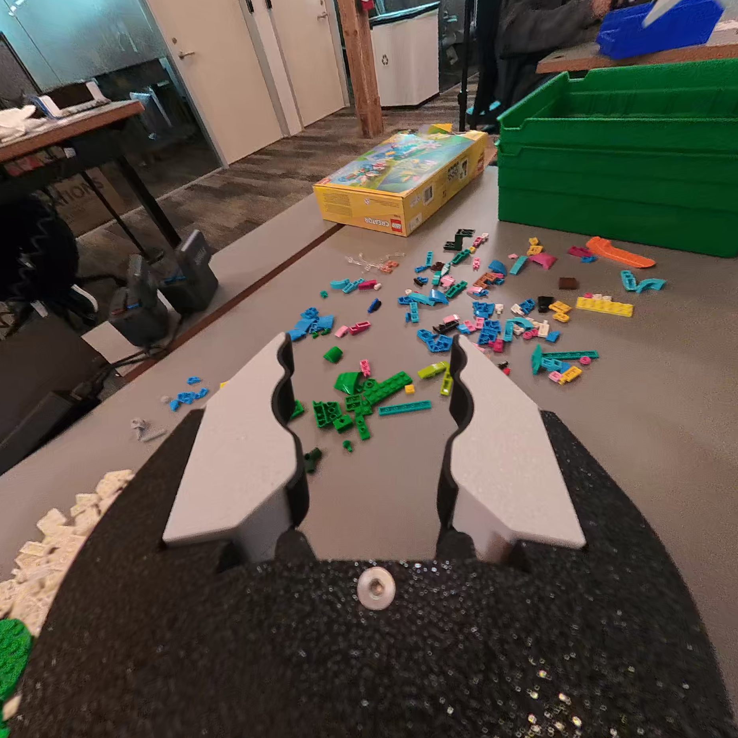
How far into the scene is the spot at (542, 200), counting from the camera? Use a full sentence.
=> The spot at (542, 200) sits 16.4 inches from the camera.
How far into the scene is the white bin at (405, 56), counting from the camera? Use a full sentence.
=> The white bin at (405, 56) sits 133.7 inches from the camera.
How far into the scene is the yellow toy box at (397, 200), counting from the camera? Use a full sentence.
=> The yellow toy box at (397, 200) sits 18.0 inches from the camera.
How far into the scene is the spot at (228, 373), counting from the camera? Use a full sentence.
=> The spot at (228, 373) sits 14.6 inches from the camera.
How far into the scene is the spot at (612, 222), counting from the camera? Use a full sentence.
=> The spot at (612, 222) sits 15.0 inches from the camera.
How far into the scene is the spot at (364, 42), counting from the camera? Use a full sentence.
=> The spot at (364, 42) sits 108.9 inches from the camera.
